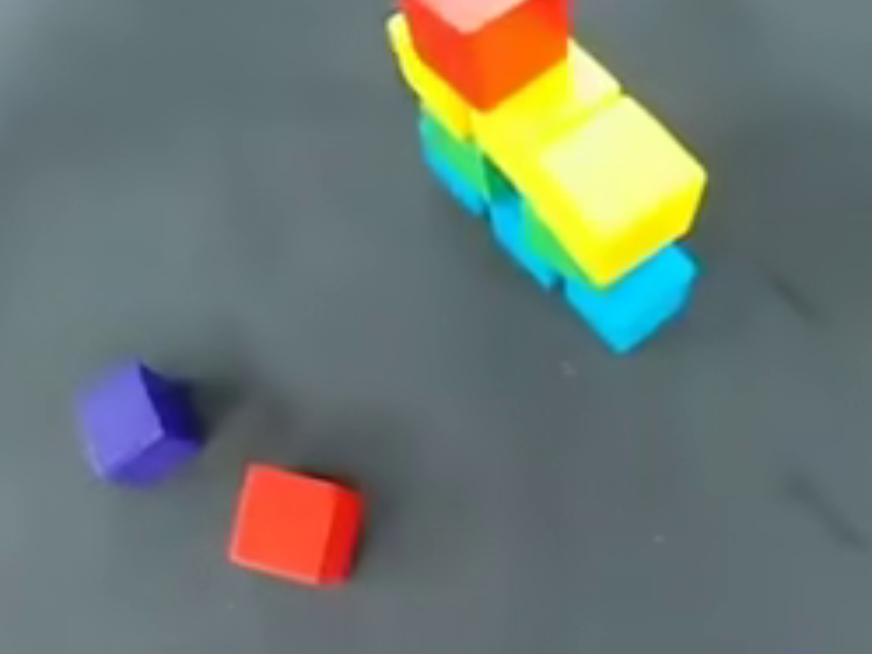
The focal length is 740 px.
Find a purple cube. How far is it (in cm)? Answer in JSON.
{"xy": [138, 421], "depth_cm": 21.6}
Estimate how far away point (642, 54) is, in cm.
27.6
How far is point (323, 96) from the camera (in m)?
0.277
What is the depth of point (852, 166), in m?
0.262
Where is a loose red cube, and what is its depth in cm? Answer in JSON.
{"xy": [299, 522], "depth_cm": 20.8}
